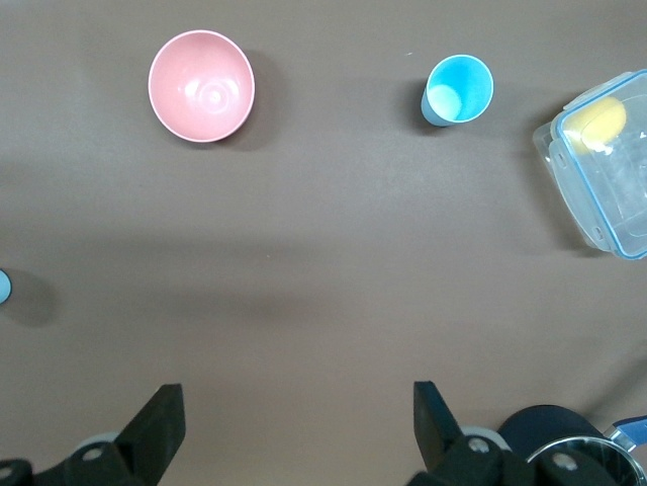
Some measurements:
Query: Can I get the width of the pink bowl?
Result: around 13.4 centimetres
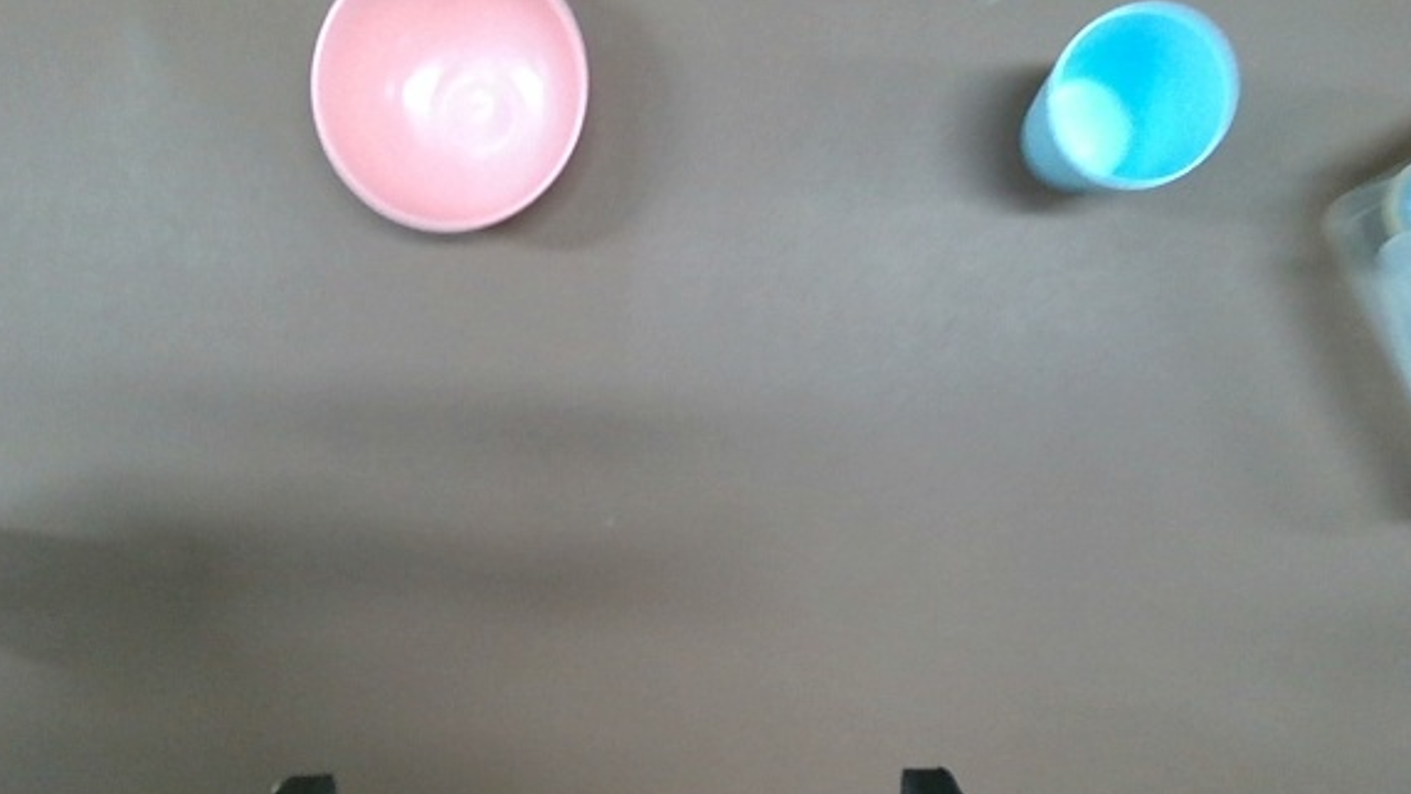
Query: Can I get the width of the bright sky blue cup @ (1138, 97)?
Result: around 8.2 centimetres
